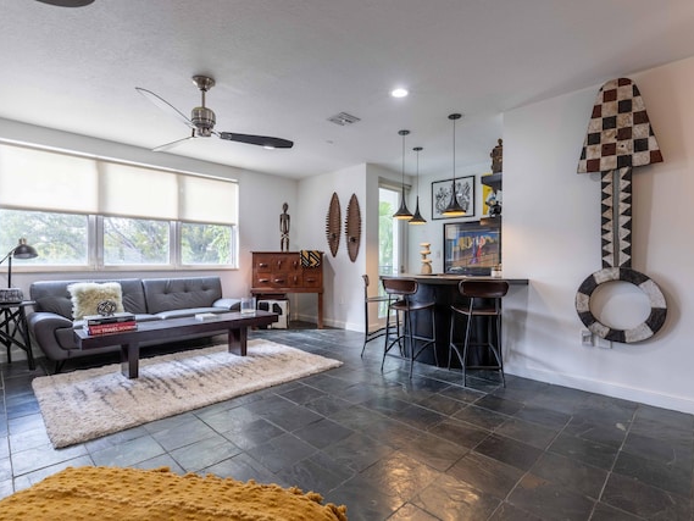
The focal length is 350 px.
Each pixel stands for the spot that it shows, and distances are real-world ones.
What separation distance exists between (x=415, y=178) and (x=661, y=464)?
17.2ft

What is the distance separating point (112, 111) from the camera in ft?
12.1

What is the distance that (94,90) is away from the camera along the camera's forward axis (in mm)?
3242

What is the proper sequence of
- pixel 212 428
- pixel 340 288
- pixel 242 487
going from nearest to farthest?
1. pixel 242 487
2. pixel 212 428
3. pixel 340 288

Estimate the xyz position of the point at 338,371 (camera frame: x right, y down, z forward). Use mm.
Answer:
(-80, 1116, 3546)

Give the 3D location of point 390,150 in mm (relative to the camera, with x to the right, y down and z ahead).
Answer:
(619, -1528, 4884)

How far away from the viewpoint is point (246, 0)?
210 cm

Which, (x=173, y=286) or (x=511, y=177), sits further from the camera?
(x=173, y=286)

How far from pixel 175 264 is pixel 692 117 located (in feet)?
19.4

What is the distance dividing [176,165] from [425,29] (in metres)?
4.18

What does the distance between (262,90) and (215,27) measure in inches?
34.2

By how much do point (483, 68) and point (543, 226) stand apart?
1515 millimetres

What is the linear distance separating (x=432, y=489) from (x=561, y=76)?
3.17 m

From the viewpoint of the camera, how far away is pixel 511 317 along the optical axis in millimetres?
3469

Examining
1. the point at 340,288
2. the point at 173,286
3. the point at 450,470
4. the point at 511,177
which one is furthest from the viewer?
the point at 340,288

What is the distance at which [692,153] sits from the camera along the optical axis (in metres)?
2.56

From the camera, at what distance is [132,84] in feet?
10.2

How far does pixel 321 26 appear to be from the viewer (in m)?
2.31

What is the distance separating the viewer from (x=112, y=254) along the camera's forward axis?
15.6 feet

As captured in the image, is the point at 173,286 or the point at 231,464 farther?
the point at 173,286

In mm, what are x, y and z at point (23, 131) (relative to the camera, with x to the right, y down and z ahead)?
(-3600, -1444, 4058)

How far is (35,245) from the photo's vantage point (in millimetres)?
4249

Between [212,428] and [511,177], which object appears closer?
[212,428]
